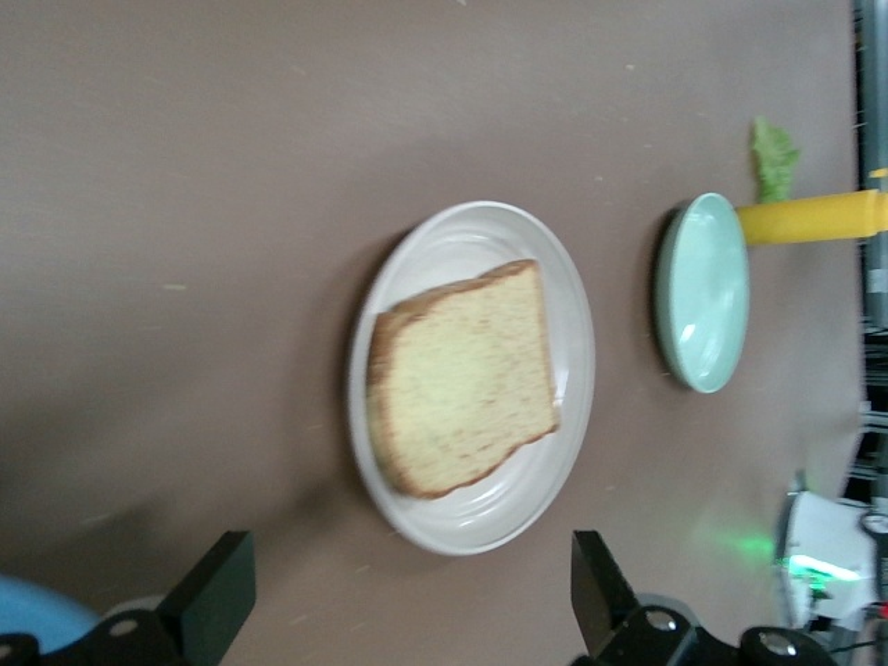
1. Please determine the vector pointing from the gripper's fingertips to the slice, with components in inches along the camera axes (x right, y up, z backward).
(0.7, 1.3, -5.3)
